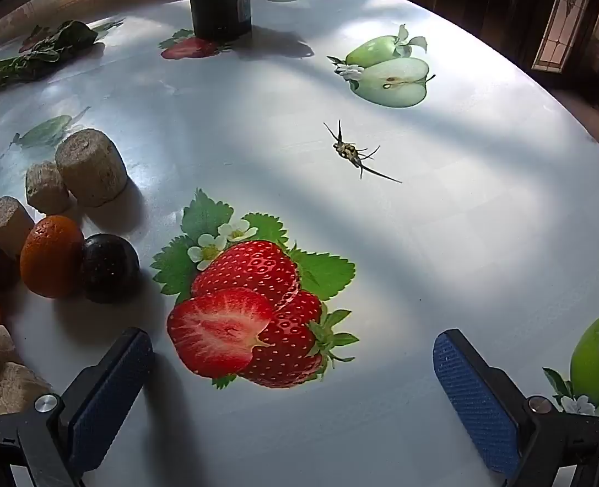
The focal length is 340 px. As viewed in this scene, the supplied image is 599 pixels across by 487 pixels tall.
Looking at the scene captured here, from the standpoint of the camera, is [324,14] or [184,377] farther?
[324,14]

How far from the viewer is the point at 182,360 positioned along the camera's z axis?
4.29 inches

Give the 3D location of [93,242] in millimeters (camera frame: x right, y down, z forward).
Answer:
(-78, 0, 111)

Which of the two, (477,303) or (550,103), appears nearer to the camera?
(477,303)

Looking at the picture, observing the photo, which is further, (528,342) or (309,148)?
(309,148)

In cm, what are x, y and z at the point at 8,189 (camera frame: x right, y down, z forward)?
(-18.7, -3.3, 15.6)

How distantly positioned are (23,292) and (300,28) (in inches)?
12.19

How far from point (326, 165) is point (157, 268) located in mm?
94

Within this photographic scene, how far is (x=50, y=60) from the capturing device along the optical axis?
24.6 cm

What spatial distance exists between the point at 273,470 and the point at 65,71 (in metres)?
0.37

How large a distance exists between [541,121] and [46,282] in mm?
254

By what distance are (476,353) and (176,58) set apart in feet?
0.96

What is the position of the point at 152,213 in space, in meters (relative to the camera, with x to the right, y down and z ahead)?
(-0.068, -0.014, 0.146)

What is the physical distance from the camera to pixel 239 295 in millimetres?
124

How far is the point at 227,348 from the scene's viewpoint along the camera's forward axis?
0.11 metres

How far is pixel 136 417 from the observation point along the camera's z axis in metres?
0.10

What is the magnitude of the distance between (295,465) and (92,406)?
0.06 m

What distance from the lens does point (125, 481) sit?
8.2 cm

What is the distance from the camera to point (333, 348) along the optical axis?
0.11 m

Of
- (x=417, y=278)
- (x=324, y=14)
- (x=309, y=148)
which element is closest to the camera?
(x=417, y=278)

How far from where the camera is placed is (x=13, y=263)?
0.408ft

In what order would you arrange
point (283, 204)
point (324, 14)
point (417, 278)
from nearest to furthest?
point (417, 278), point (283, 204), point (324, 14)

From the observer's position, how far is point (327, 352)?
113mm
